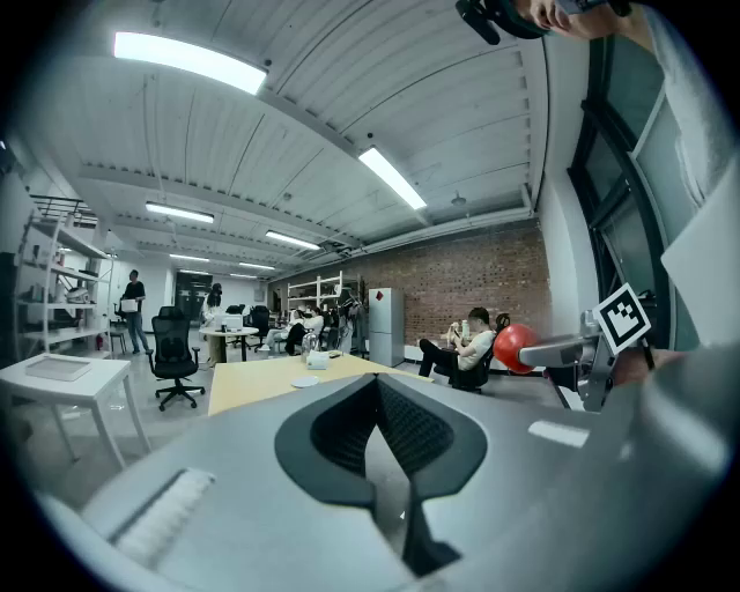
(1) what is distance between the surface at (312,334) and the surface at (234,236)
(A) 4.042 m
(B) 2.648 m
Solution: A
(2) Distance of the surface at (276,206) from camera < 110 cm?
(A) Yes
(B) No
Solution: B
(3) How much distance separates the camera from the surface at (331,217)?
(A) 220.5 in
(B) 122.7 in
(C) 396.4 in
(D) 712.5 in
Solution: B
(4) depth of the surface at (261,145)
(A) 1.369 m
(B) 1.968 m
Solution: A
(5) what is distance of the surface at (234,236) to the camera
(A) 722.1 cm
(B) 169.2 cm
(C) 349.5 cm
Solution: C
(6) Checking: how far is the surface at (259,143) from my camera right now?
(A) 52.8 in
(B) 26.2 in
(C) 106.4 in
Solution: A
